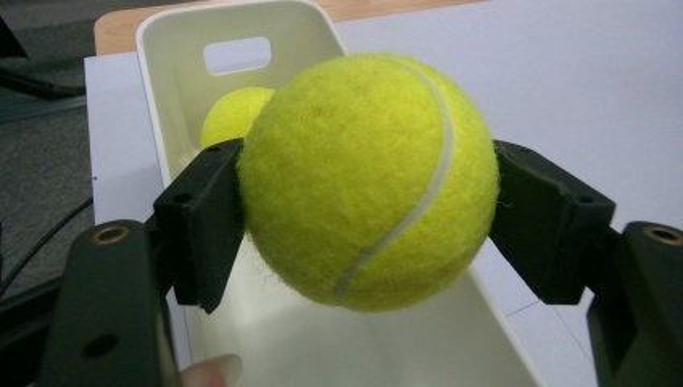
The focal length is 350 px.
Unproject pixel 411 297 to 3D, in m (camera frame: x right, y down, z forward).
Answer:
(0.017, 0.025, 0.084)

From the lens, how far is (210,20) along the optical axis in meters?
0.195

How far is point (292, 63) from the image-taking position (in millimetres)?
223

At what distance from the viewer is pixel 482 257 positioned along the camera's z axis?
0.743 ft

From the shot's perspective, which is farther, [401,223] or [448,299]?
[448,299]

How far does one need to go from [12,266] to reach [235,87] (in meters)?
0.948

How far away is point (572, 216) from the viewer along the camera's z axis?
0.074 meters

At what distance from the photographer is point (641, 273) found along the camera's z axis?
59mm

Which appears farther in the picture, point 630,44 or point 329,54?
point 630,44

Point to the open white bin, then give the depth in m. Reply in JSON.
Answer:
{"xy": [173, 76], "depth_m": 0.205}

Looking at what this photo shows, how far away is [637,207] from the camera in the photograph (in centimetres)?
26.5

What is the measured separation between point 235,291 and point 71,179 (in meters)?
1.008

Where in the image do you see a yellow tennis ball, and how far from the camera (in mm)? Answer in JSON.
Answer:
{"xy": [366, 183], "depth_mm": 74}

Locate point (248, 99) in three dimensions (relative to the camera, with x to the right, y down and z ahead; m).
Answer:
(-0.054, -0.056, 0.205)

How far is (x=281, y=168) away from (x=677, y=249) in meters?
0.080

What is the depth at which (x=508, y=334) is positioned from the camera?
4.44 inches

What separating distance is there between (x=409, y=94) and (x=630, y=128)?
0.338 meters

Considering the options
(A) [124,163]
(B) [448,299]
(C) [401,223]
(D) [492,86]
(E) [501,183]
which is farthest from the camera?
(D) [492,86]

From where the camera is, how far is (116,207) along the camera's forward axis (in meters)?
0.228
